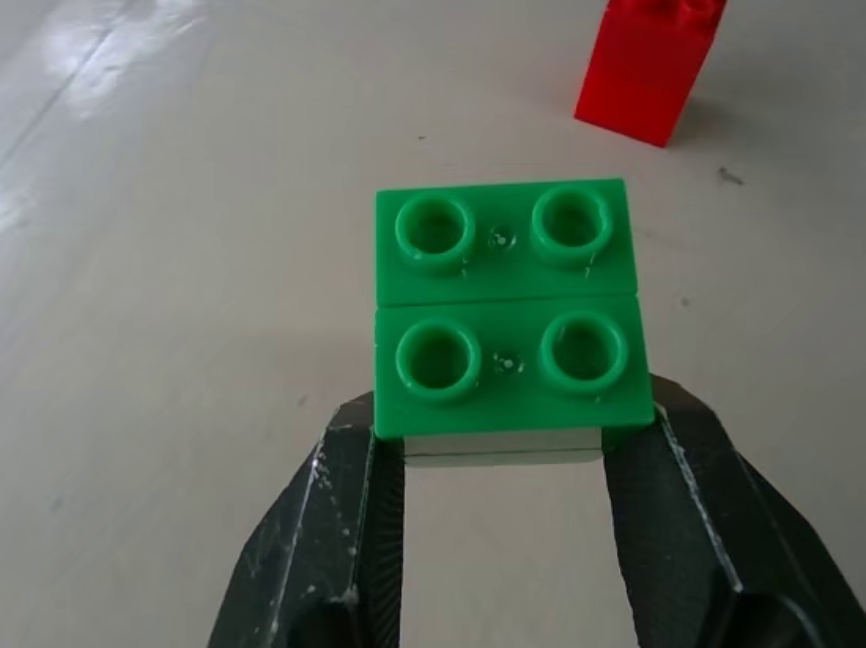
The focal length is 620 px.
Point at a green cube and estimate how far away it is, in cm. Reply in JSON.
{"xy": [509, 331], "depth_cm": 8.0}
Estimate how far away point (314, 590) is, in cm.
6.1
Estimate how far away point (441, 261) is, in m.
0.081
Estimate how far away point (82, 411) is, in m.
0.153
